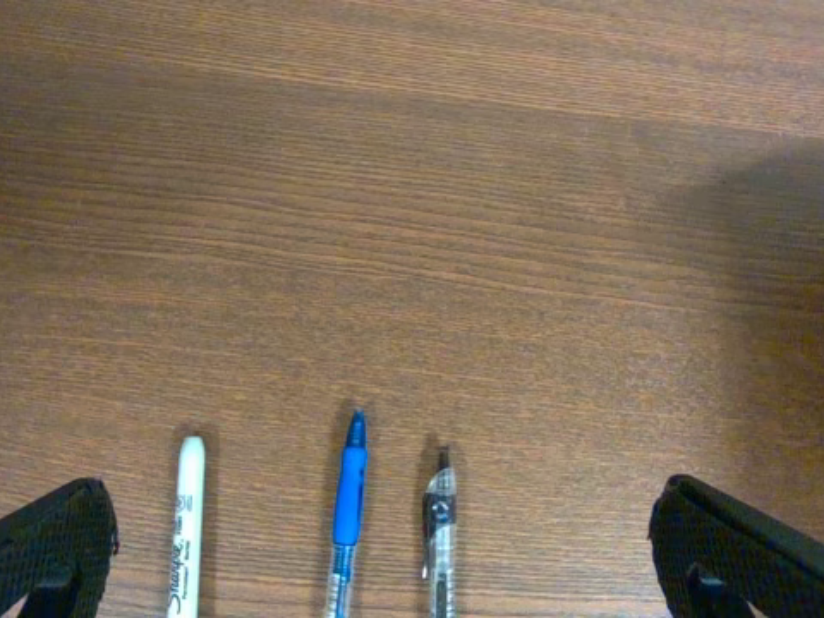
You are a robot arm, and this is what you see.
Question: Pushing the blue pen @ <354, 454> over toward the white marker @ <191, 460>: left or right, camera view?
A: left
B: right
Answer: A

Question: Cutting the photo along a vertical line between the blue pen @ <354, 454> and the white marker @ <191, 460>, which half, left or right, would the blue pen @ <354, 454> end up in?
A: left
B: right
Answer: B

